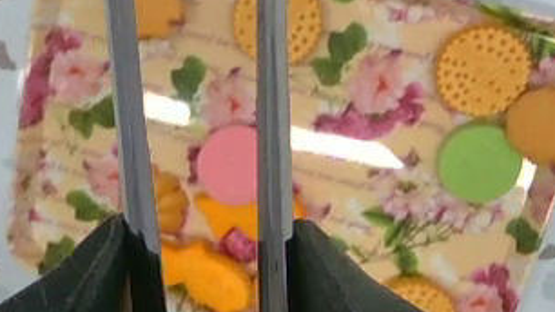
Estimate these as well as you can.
Switching this landscape shot to portrait by rotating it 90 degrees to the right, is the orange cookie at pixel (485, 62) above or below the pink cookie at pixel (227, 162)?
=> Below
Does the pink cookie at pixel (227, 162) sit sideways between the orange cookie at pixel (485, 62) and the image's right edge?
=> No
